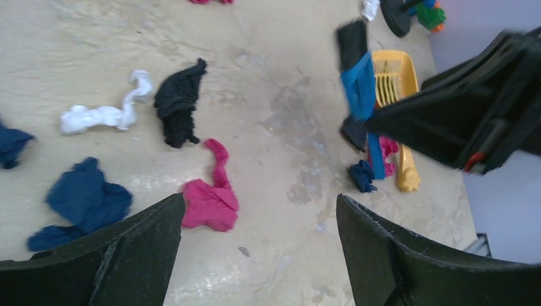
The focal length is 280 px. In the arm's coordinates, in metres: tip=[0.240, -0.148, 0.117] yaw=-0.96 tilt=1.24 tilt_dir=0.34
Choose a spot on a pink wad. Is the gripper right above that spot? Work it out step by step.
Pink wad: at (211, 200)
Spot straight below the gripper: (192, 212)
Offset right in the picture ~ 0.018 m
Offset up in the picture ~ 0.012 m
Picture right, in the arm's axes = (cos(yaw), sin(yaw)) = (cos(-0.96), sin(-0.96)) = (0.574, -0.819)
Picture up, in the arm's axes = (-sin(yaw), cos(yaw)) = (0.819, 0.574)
Move = offset right * picture right + offset up * picture up = 0.018 * (0.574, -0.819) + 0.012 * (0.819, 0.574) = (0.020, -0.008) m
New position = tip + move = (0.240, -0.148) + (0.020, -0.008) = (0.260, -0.156) m
Distance to move = sqrt(0.020**2 + (-0.008)**2) = 0.022 m
Lined up (within 0.02 m)? 0.022 >= 0.02, so no
